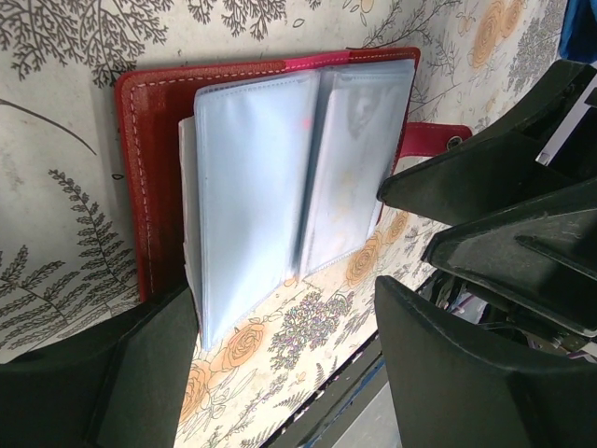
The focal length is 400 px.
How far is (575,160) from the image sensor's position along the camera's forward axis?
20.8 centimetres

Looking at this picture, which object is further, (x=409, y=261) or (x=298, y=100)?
(x=409, y=261)

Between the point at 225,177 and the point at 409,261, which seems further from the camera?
the point at 409,261

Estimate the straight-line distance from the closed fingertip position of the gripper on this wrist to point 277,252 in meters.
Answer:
0.019

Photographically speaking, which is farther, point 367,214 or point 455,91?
point 455,91

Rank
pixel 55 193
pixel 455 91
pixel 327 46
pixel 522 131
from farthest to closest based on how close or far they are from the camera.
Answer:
pixel 455 91 > pixel 522 131 > pixel 327 46 > pixel 55 193

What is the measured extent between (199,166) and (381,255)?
0.670ft

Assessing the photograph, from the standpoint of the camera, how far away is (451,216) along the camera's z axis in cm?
22.3

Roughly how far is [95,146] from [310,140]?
7.6 cm

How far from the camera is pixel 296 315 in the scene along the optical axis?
0.230 m

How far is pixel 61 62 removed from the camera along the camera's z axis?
9.1cm

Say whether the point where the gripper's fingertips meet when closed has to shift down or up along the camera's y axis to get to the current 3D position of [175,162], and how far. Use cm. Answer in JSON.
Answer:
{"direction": "up", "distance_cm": 3.9}

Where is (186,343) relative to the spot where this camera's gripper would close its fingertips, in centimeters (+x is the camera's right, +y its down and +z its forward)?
(-3.2, 1.8, -2.2)

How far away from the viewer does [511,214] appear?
155 millimetres

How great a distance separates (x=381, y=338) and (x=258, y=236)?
0.057 metres

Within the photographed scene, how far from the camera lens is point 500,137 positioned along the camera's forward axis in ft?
0.668

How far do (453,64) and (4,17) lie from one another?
0.237 m

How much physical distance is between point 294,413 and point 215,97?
257 millimetres

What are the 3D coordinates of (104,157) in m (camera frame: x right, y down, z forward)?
(-0.053, -0.018, 0.108)

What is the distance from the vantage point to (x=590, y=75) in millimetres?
198

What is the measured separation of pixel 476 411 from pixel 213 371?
0.146m

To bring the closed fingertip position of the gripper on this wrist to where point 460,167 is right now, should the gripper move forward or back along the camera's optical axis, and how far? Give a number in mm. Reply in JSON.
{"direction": "forward", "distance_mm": 59}

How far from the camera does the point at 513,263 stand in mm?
162

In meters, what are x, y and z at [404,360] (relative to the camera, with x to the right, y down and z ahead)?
(0.030, 0.038, 0.112)

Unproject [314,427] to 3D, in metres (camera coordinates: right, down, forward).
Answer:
(0.014, 0.174, 0.340)

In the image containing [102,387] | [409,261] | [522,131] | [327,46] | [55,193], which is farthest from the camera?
[409,261]

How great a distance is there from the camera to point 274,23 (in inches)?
5.20
